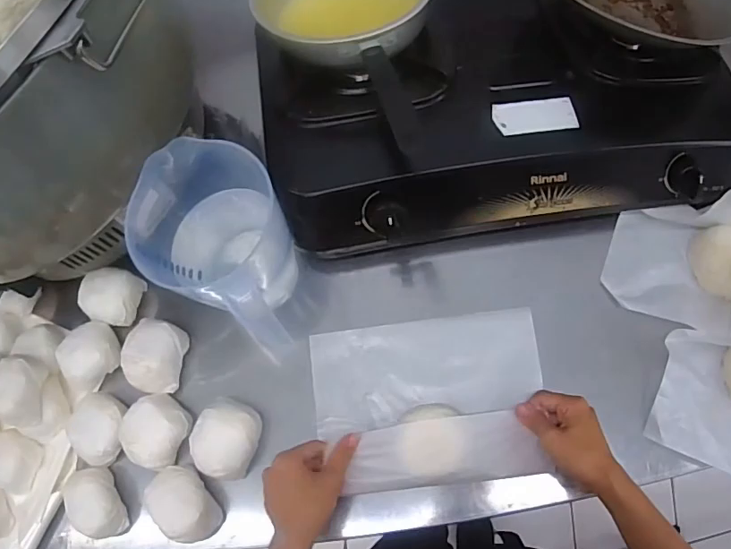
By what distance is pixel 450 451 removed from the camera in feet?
1.680

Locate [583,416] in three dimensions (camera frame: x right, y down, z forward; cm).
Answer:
(21.2, 12.9, 48.7)

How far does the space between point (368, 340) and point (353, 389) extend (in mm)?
57

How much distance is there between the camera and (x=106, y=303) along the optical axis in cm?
61.5

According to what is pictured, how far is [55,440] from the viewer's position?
1.991 ft

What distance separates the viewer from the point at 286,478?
0.496 metres

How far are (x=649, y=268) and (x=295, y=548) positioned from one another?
0.488 m

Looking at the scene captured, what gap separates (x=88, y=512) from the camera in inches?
20.91

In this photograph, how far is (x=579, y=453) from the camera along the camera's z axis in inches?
18.08

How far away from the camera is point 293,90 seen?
1.991ft

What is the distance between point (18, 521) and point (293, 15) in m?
0.733

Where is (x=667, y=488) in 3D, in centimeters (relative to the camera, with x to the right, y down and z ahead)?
(80.0, 51.5, 119.1)

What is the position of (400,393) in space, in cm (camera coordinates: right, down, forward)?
(3.8, 12.6, 57.9)

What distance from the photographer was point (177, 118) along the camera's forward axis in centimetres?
58.2

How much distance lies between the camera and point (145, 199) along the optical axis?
518 mm
